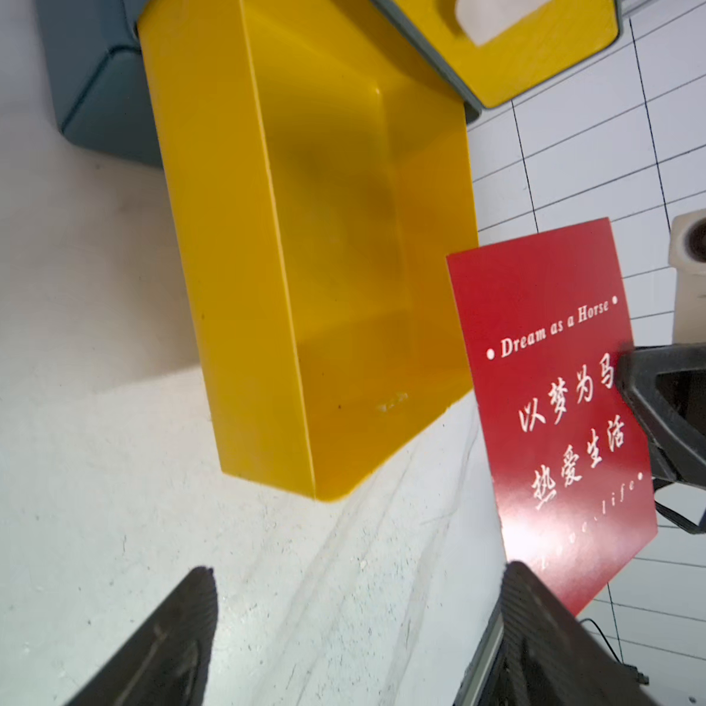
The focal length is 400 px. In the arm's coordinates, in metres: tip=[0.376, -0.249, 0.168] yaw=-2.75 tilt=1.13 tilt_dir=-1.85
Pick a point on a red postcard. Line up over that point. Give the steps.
Red postcard: at (539, 287)
Going straight down, the gripper lands at: (93, 537)
Offset right in the image ≈ 0.060 m
Offset up in the image ≈ 0.082 m
Image right, in the arm's axes = (cos(yaw), sin(yaw)) = (cos(-2.75), sin(-2.75)) = (-0.924, -0.382)
Image up, in the arm's axes = (-sin(yaw), cos(yaw)) = (0.382, -0.924)
Move = offset right × image right + offset up × image up = 0.060 × (-0.924, -0.382) + 0.082 × (0.382, -0.924) = (-0.024, -0.099) m
Goal = tip + move = (0.376, -0.249) + (-0.024, -0.099) = (0.352, -0.348) m
Distance to move = √((-0.024)² + (-0.099)²) = 0.102 m
Lined up to begin with (within 0.02 m)? 0.102 ≥ 0.02, so no
